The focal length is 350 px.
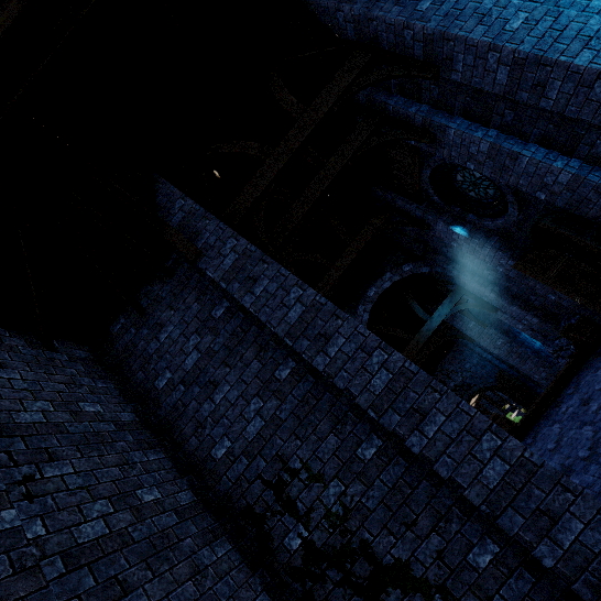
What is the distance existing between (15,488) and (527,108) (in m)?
8.69

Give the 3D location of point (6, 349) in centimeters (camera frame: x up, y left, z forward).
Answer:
(-67, 402, 459)

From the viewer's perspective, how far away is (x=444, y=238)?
1147 centimetres

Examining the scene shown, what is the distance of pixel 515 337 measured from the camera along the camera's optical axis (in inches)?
703

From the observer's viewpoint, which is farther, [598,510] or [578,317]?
[578,317]

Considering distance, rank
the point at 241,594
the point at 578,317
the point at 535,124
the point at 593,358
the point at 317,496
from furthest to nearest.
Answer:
1. the point at 578,317
2. the point at 593,358
3. the point at 535,124
4. the point at 317,496
5. the point at 241,594

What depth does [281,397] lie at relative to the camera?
505 centimetres

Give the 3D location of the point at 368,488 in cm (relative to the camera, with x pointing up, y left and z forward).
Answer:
(-235, -84, 438)

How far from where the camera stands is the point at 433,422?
4.13 metres

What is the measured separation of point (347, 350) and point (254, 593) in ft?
10.1

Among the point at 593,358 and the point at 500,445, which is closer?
the point at 500,445

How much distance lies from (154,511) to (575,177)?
27.1 ft

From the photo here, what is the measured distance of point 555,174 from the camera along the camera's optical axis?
6597mm

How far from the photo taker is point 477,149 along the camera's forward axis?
733cm

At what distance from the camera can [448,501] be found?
4.10m

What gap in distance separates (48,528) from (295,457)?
280 centimetres

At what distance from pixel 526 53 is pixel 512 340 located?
614 inches

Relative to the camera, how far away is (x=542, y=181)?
6921 millimetres

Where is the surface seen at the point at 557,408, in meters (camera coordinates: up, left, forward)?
(-2.52, -5.91, 8.36)

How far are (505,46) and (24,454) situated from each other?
7983 millimetres

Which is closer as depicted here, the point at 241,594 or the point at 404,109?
the point at 241,594

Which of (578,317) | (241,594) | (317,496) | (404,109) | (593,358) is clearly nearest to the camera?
(241,594)

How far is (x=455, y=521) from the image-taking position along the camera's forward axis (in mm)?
4020
